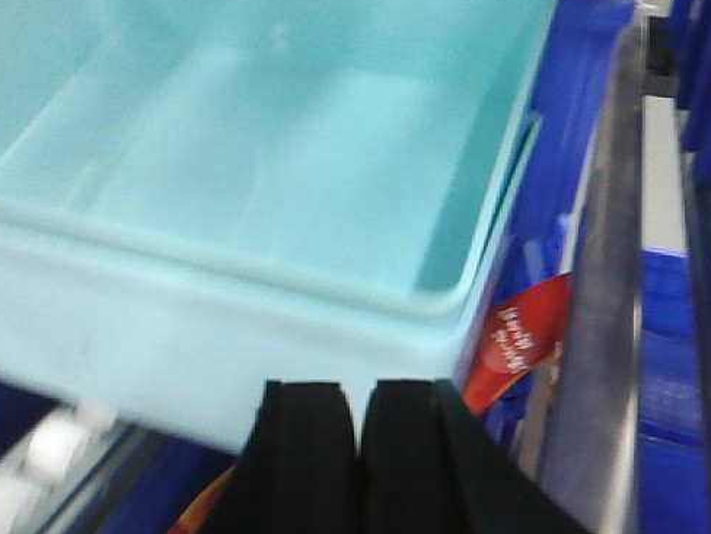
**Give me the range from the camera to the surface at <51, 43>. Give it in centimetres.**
I'd estimate 45.1 centimetres.

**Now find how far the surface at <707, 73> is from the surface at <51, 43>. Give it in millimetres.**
Around 478 millimetres, point to point.

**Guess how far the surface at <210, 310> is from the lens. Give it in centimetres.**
Close to 27.1 centimetres.

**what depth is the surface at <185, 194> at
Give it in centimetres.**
I'd say 42.4 centimetres.

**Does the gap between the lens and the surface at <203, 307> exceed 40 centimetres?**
No.

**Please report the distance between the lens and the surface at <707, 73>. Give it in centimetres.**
About 55.9 centimetres.

